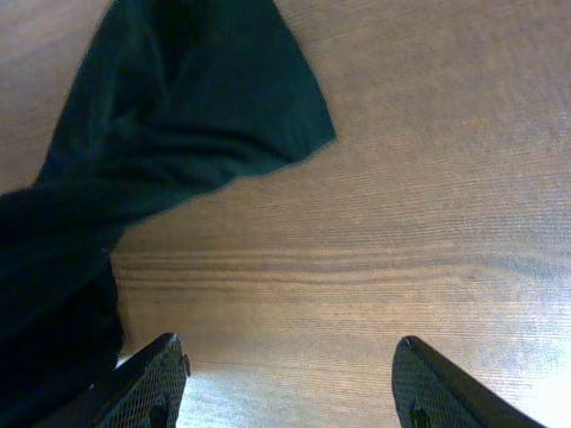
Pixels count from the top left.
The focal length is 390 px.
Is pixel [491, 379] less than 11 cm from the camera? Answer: Nope.
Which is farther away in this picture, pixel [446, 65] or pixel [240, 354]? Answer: Pixel [240, 354].
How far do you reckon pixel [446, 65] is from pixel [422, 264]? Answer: About 13.6 cm.
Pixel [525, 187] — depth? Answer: About 24.2 cm.
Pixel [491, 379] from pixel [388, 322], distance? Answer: About 7.6 cm.
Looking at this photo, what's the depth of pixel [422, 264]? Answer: About 27.2 cm.
